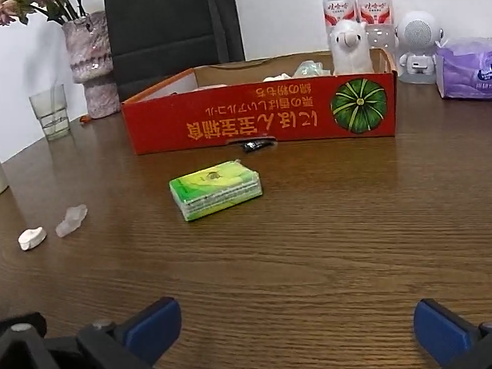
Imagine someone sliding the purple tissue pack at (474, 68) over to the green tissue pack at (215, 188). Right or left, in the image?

left

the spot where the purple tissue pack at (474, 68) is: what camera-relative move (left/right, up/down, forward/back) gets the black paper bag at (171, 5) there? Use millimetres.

right: 478; down: 168; back: 107

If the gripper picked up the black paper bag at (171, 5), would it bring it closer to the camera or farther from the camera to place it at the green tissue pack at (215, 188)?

closer

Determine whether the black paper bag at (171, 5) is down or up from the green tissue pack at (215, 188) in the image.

up

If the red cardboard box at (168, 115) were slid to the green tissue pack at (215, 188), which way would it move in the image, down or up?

down

